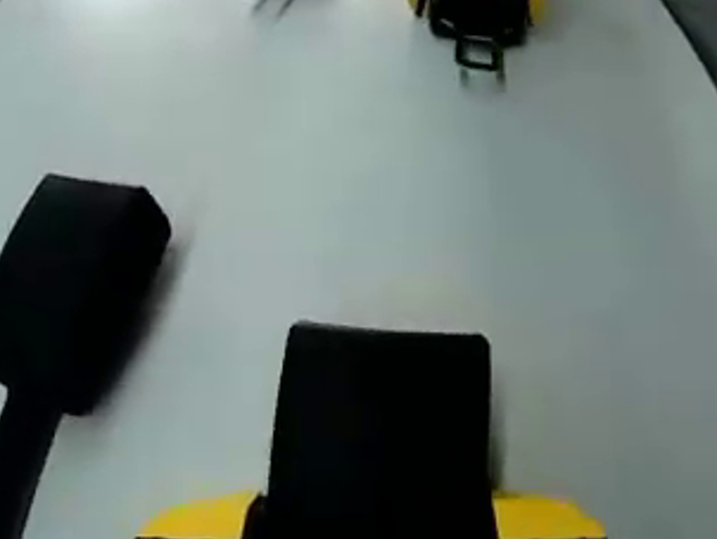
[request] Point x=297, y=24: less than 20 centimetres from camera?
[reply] no
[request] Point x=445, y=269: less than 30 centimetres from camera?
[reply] yes
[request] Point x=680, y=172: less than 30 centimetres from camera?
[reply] yes
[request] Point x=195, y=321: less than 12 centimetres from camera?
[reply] no
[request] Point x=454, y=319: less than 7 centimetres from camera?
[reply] no
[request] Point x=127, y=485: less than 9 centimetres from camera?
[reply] no
